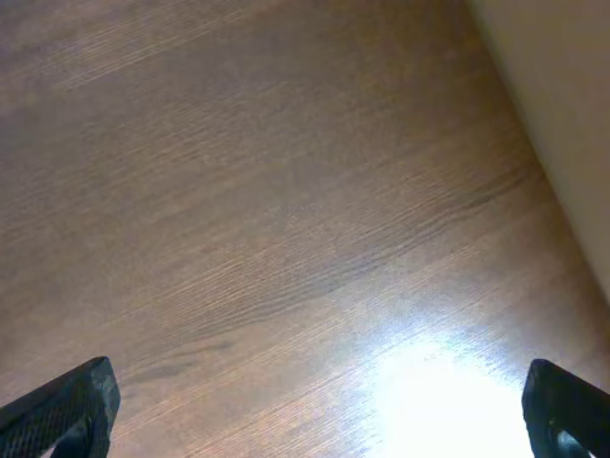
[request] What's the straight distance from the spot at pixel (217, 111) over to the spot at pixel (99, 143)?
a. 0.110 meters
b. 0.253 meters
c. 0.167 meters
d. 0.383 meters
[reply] a
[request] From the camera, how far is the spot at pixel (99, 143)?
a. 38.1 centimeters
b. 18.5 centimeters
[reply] a
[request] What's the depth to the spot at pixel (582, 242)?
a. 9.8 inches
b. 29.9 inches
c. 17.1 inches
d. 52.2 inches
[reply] c
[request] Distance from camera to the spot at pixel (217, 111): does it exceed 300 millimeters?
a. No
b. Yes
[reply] b
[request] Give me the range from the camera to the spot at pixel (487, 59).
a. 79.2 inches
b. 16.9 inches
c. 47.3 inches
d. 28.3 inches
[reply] b
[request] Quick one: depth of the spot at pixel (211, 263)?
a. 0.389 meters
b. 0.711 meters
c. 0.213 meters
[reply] a
